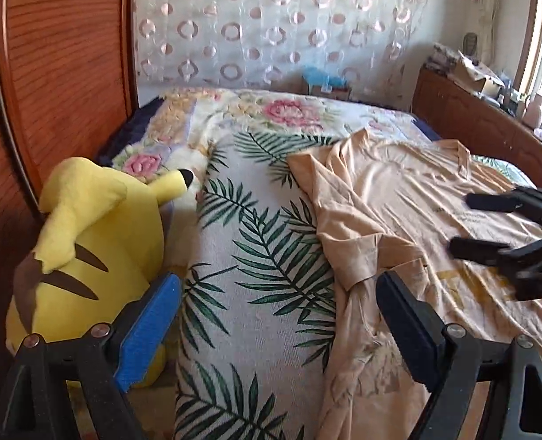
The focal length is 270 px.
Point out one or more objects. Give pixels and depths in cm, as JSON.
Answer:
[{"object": "T-shirt", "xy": [408, 215], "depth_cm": 27.5}]

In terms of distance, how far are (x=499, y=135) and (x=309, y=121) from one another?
1.196 m

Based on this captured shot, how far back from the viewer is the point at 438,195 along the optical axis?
311 millimetres

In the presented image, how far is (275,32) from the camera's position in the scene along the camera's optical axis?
158.3 centimetres

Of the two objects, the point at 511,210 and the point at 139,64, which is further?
the point at 139,64

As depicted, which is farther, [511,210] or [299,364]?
[511,210]

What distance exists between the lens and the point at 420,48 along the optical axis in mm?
1643

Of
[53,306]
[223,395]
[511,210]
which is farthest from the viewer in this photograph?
[53,306]

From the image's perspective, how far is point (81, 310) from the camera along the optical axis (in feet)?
0.818

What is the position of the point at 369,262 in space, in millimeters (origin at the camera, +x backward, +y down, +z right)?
(-207, 35, 78)

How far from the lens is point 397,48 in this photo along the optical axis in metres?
1.645

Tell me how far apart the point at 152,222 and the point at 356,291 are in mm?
368

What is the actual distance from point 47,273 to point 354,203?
367mm

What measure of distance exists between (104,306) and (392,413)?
0.318m

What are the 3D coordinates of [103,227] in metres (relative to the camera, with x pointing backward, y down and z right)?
(-0.346, 0.014, -0.243)

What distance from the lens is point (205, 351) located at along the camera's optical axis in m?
0.162

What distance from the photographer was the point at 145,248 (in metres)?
0.415

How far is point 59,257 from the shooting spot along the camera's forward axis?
0.859ft
